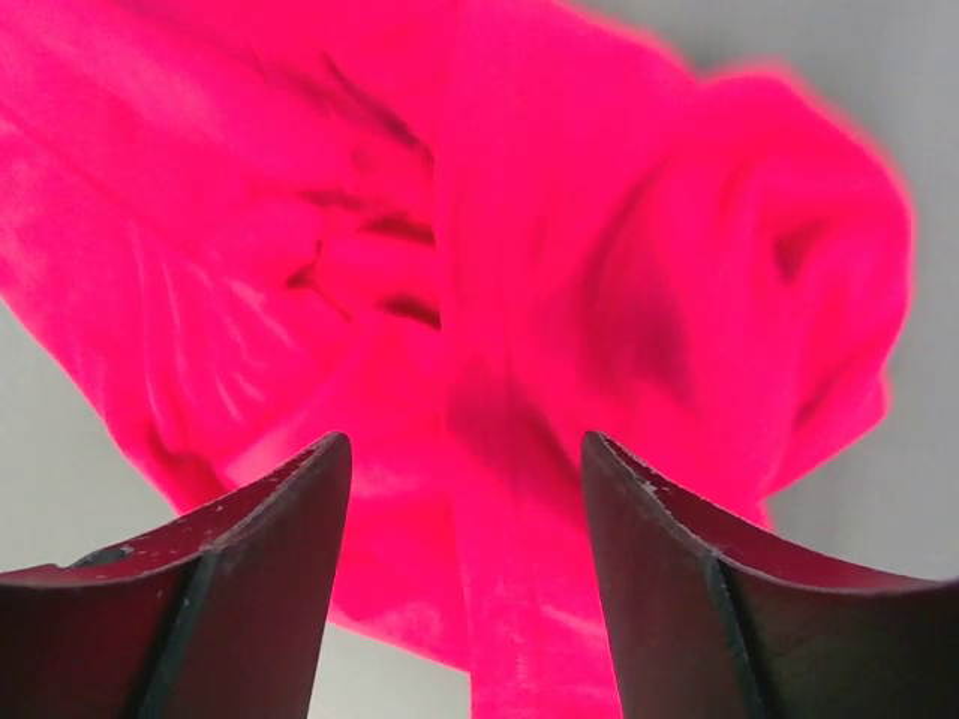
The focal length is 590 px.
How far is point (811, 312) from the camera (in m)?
0.17
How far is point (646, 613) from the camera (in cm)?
9.5
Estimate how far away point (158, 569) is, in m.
0.07
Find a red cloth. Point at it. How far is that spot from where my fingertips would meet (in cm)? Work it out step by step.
Where the fingertips would meet: pixel (464, 444), depth ≈ 14.9 cm
Red cloth: pixel (465, 235), depth ≈ 17.9 cm
Forward = object depth - fingertip depth = 17.9 - 14.9 = 3.0 cm
Right of the fingertips ≈ -0.1 cm
Down from the fingertips ≈ -5.9 cm
Distance = sqrt(forward^2 + right^2 + down^2) = sqrt(3.0^2 + (-0.1)^2 + (-5.9)^2) = 6.6 cm
